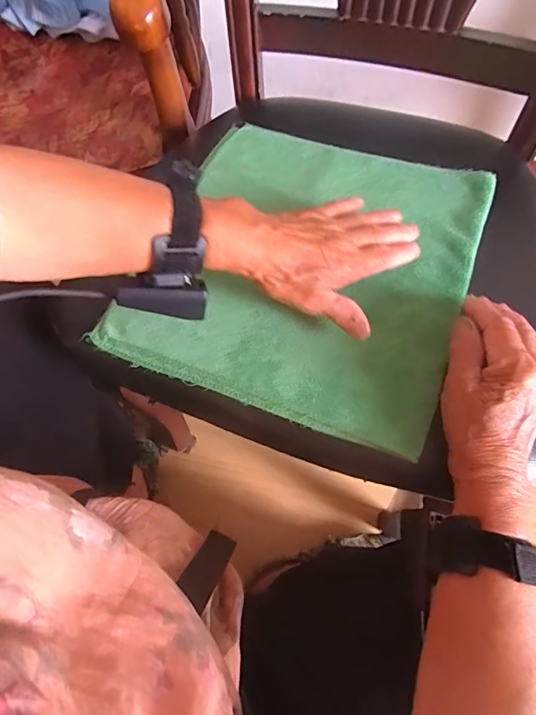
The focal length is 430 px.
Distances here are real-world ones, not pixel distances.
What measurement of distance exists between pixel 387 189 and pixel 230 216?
9.13 inches

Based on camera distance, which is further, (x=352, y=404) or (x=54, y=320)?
(x=54, y=320)

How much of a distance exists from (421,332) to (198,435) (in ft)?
1.932

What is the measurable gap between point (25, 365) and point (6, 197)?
0.347 meters

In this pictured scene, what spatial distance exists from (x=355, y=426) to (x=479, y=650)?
0.522ft

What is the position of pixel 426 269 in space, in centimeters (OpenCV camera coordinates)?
(15.0, -8.4, 41.3)

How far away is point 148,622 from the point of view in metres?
0.264

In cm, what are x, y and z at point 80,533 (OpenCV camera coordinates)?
(-12.4, 11.7, 28.9)

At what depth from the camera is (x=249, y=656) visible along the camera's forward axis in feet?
1.668

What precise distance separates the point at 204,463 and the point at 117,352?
0.484 m

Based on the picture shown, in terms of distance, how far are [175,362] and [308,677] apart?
1.206 feet

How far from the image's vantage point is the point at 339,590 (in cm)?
54.2

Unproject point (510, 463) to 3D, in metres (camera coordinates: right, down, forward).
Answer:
(0.162, 0.071, 0.290)

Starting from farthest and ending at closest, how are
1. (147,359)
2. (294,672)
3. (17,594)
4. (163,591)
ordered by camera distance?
(294,672), (147,359), (163,591), (17,594)

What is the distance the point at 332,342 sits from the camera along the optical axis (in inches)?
14.89

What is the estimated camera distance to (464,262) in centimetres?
41.3

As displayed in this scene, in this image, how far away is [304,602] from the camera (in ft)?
1.794

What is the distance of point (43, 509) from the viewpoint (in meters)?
0.280

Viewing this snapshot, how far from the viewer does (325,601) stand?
53.5 centimetres

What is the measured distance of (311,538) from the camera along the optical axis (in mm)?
768

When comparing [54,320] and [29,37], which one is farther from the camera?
[29,37]

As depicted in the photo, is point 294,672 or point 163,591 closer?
point 163,591

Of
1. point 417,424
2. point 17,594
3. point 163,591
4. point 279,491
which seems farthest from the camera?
point 279,491
